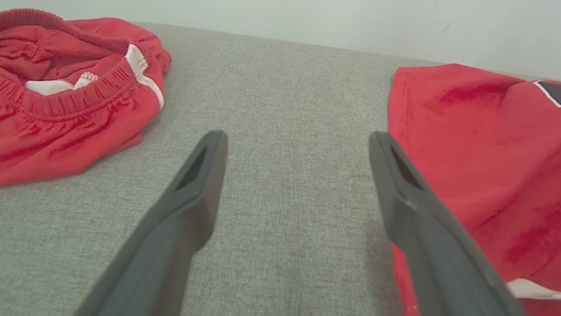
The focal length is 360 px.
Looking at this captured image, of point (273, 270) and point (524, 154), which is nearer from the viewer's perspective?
point (273, 270)

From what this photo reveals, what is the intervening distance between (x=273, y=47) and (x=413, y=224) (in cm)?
34.1

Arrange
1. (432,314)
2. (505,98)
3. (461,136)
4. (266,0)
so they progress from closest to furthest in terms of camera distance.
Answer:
1. (432,314)
2. (461,136)
3. (505,98)
4. (266,0)

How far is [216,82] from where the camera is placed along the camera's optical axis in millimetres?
309

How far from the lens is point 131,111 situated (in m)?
0.24

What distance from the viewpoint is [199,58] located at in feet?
1.13

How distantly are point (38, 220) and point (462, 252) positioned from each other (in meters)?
0.21

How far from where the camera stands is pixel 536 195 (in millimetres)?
204

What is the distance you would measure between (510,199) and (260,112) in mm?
179

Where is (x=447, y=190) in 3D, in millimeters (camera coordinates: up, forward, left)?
(-20, 221, -105)

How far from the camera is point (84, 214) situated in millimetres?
198

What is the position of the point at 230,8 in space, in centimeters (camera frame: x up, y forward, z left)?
(24.8, 55.9, 8.2)

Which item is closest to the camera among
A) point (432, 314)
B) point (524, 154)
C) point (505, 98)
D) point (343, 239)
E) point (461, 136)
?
point (432, 314)

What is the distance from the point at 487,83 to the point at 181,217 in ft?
1.08

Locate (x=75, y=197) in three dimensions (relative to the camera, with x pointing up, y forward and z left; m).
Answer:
(-0.023, 0.205, 0.120)

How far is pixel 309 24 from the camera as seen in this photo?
572 millimetres

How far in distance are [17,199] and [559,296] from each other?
297 millimetres

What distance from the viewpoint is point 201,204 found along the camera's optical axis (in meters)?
0.08

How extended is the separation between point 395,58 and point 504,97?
0.419 feet

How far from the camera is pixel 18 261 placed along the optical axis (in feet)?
0.58

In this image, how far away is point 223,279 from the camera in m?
0.18

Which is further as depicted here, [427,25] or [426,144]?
[427,25]

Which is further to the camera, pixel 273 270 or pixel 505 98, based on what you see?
pixel 505 98
